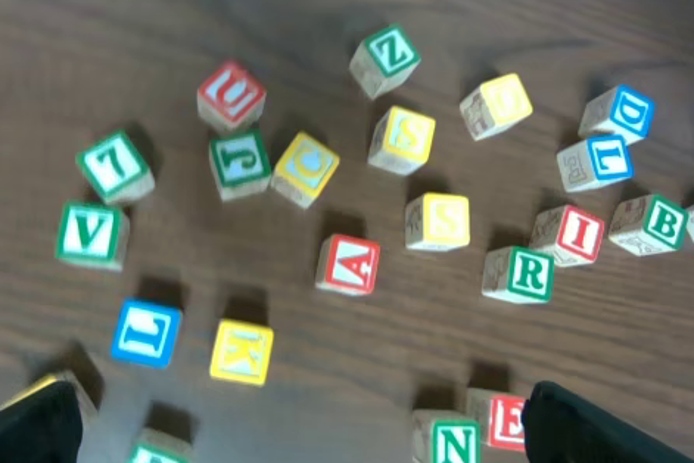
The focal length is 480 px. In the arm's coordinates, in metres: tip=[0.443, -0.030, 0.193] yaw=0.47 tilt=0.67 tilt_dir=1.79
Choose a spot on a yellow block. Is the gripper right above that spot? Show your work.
Yellow block: at (243, 338)
Going straight down, the gripper lands at: (235, 360)
Error right in the image ≈ 0.004 m
Error up in the image ≈ 0.012 m
Image right, in the arm's axes = (cos(yaw), sin(yaw)) = (cos(0.47), sin(0.47)) = (0.892, 0.453)
Image up, in the arm's axes = (-sin(yaw), cos(yaw)) = (-0.453, 0.892)
Move = error right × image right + error up × image up = 0.004 × (0.892, 0.453) + 0.012 × (-0.453, 0.892) = (-0.002, 0.013) m
Goal = tip + move = (0.443, -0.030) + (-0.002, 0.013) = (0.441, -0.017) m
Distance to move = √((-0.002)² + 0.013²) = 0.013 m
Lined up (within 0.02 m)? 0.013 < 0.02, so yes
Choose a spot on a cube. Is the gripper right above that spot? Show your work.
Cube: at (385, 62)
Going straight down, the gripper lands at: (235, 360)
Error right in the image ≈ 0.087 m
Error up in the image ≈ 0.182 m
Image right, in the arm's axes = (cos(yaw), sin(yaw)) = (cos(0.47), sin(0.47)) = (0.892, 0.453)
Image up, in the arm's axes = (-sin(yaw), cos(yaw)) = (-0.453, 0.892)
Move = error right × image right + error up × image up = 0.087 × (0.892, 0.453) + 0.182 × (-0.453, 0.892) = (-0.005, 0.202) m
Goal = tip + move = (0.443, -0.030) + (-0.005, 0.202) = (0.438, 0.172) m
Distance to move = √((-0.005)² + 0.202²) = 0.202 m
Lined up (within 0.02 m)? 0.202 ≥ 0.02, so no
